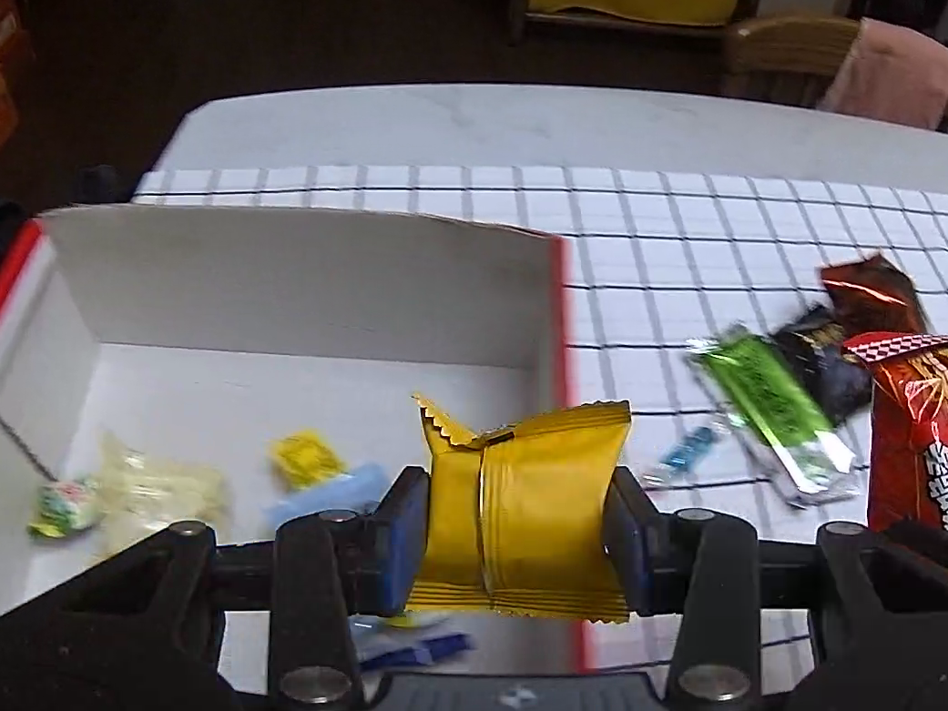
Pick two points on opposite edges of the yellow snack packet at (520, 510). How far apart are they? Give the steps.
True size ≈ 4.3 cm
Endpoints: (517, 613), (523, 420)
Size in the image = √((523 − 517)² + (613 − 420)²) = 193 px
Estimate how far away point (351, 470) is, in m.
0.313
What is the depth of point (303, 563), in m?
0.086
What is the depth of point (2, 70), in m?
1.636
